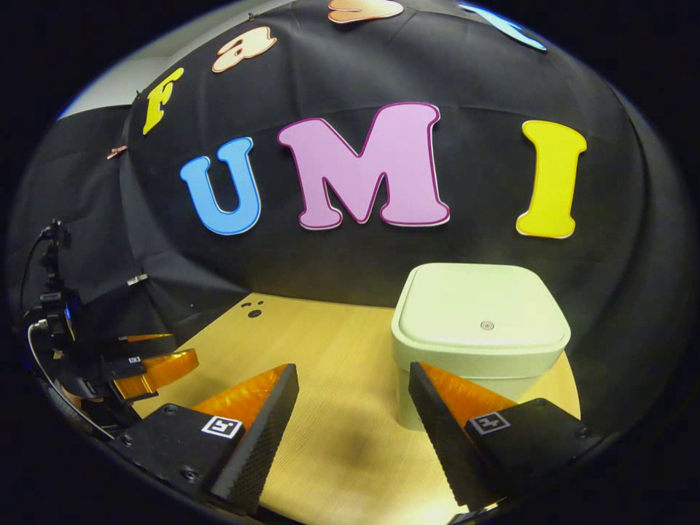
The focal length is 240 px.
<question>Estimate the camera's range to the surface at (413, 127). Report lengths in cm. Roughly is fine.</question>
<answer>36cm</answer>
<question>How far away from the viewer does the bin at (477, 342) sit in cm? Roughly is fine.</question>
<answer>18cm</answer>
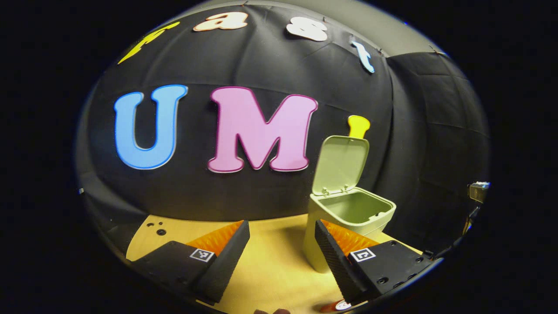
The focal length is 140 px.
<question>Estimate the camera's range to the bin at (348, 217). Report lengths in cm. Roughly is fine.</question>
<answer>43cm</answer>
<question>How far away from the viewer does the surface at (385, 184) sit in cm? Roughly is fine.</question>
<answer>71cm</answer>
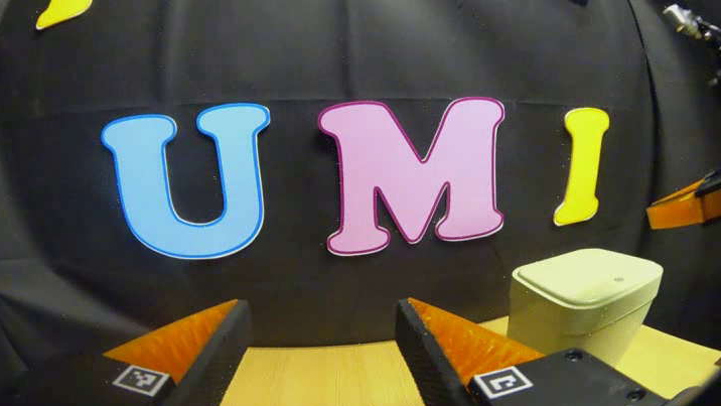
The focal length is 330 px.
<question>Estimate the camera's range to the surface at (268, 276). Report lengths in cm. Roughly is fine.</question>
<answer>59cm</answer>
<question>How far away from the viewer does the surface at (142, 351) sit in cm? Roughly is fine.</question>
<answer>8cm</answer>
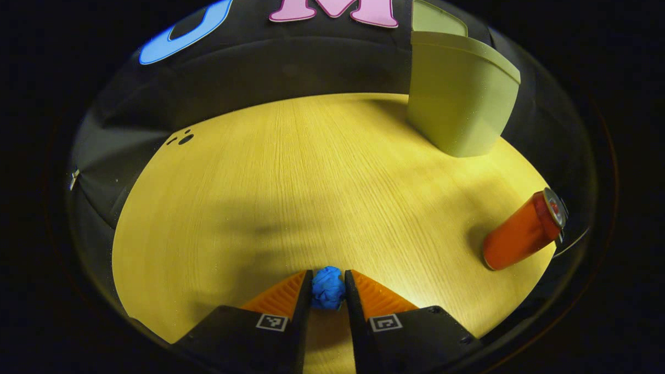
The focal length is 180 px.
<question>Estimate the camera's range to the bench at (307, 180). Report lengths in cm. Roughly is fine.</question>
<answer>22cm</answer>
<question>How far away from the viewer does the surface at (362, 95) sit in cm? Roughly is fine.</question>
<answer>48cm</answer>
